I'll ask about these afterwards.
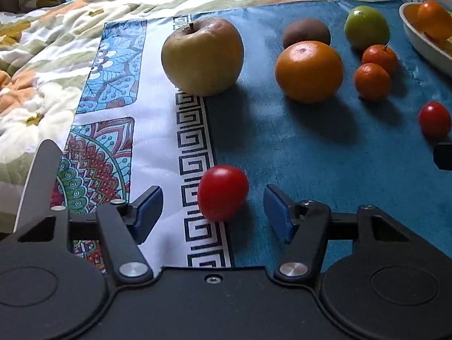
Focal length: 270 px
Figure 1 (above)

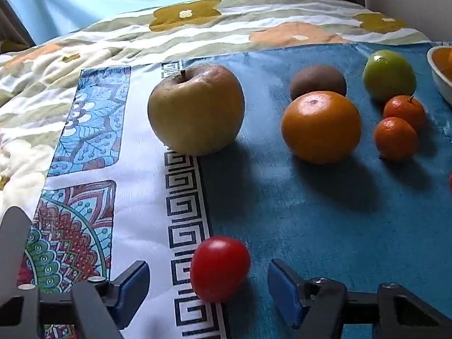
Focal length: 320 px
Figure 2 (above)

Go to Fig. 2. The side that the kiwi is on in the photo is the right.
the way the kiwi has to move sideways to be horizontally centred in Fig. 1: left.
